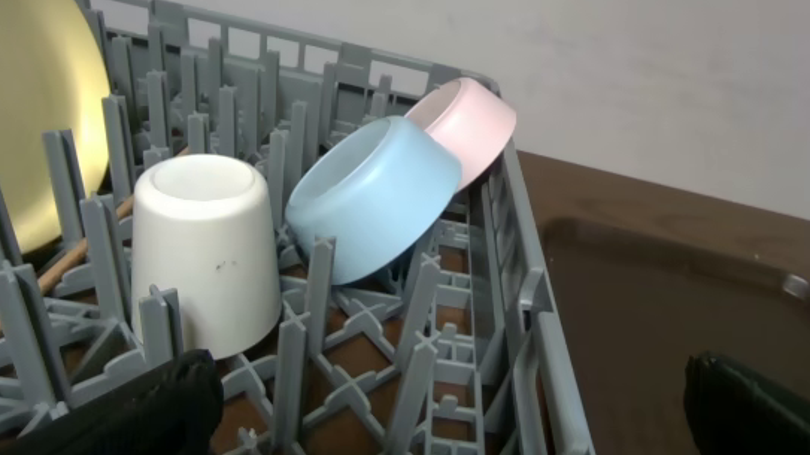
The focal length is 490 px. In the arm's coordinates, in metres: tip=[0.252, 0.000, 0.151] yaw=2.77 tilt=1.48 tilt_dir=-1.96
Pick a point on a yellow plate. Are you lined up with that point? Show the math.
Yellow plate: at (36, 67)
Where the gripper would land if lowered straight down: below the image
Gap right in the image ≈ -0.270 m
Gap up in the image ≈ 0.261 m
Image right, in the arm's axes = (cos(yaw), sin(yaw)) = (cos(2.77), sin(2.77)) = (-0.932, 0.363)
Image up, in the arm's axes = (-sin(yaw), cos(yaw)) = (-0.363, -0.932)
Move = gap right · image right + gap up · image up = -0.270 · (-0.932, 0.363) + 0.261 · (-0.363, -0.932) = (0.157, -0.341) m
Goal = tip + move = (0.252, 0.000) + (0.157, -0.341) = (0.409, -0.341) m
Length of the move = √(0.157² + (-0.341)²) = 0.375 m
Lined up (within 0.02 m)? 0.375 ≥ 0.02, so no
